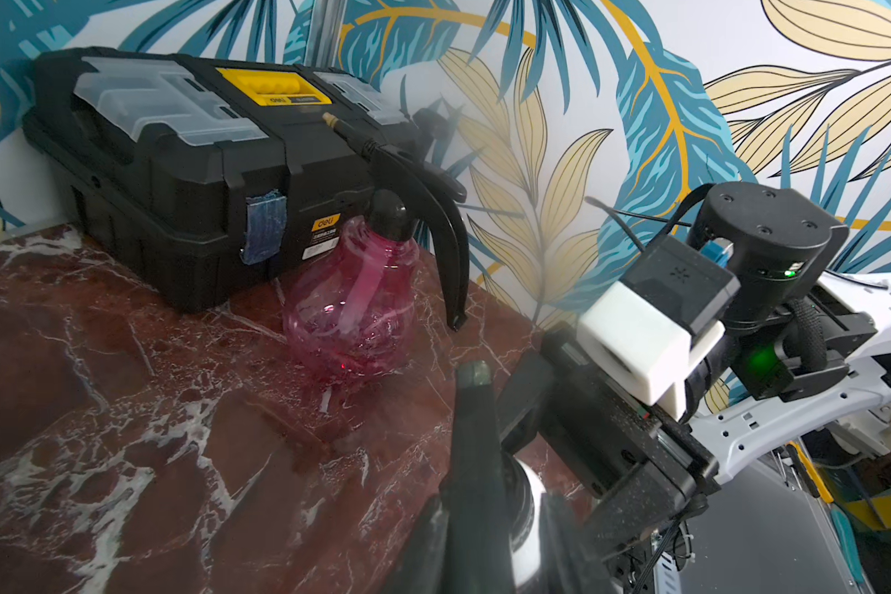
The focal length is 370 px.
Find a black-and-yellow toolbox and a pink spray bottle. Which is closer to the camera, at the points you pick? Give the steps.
Black-and-yellow toolbox: pixel (206, 176), depth: about 32.6 cm
Pink spray bottle: pixel (349, 302), depth: about 40.8 cm
Compare the depths: 32.6 < 40.8
Answer: black-and-yellow toolbox
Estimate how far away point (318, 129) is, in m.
0.45
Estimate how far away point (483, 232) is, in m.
0.74
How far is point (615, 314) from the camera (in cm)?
12.8
